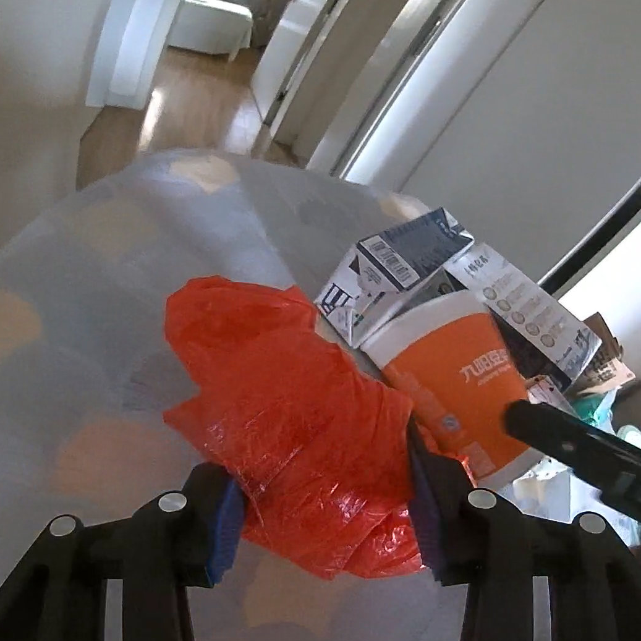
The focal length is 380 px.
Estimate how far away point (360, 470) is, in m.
0.098
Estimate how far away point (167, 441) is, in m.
0.141
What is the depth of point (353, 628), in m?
0.126
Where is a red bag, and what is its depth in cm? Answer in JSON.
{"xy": [310, 434], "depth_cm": 10.0}
